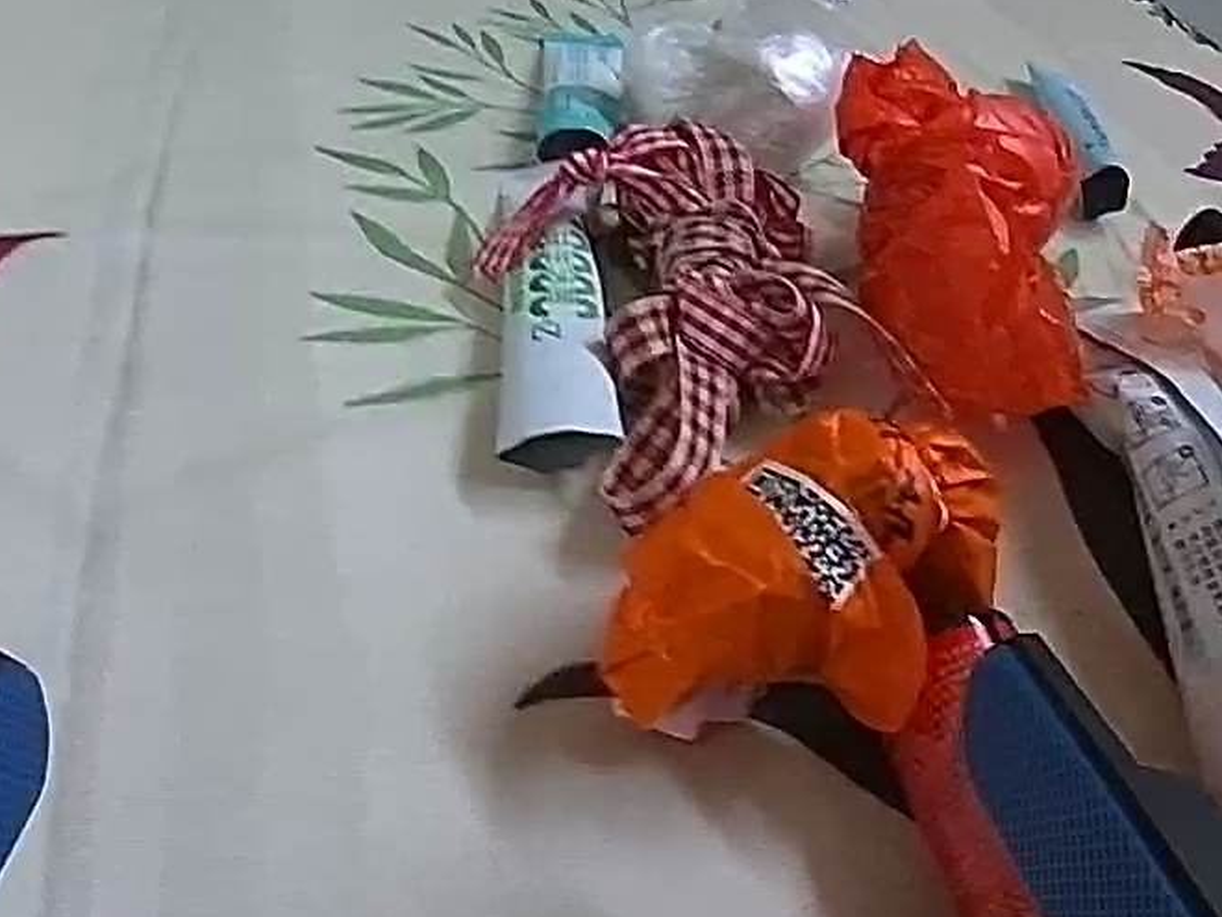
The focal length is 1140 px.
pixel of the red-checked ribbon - (700, 308)
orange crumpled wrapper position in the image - (793, 577)
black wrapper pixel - no black wrapper in view
